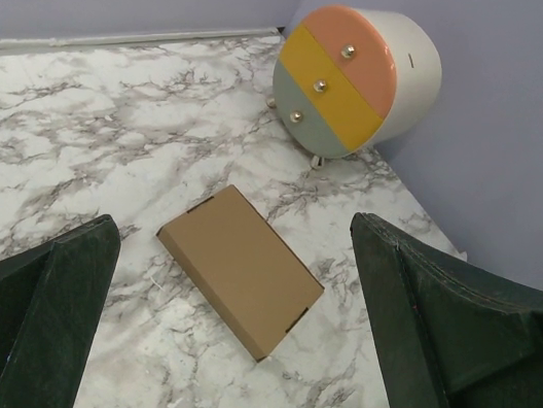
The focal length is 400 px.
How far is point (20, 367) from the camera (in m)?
0.086
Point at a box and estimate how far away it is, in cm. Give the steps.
Pixel: (243, 267)
Edge pixels: (193, 207), (292, 327)
Size in the image = √((292 − 193)² + (327 − 207)²) = 156 px
True size ≈ 19.8 cm
Distance from the camera = focal length × true size / size in the image = 400 × 19.8 / 156 = 50.8 cm
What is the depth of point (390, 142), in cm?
90.2
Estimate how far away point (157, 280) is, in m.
0.495
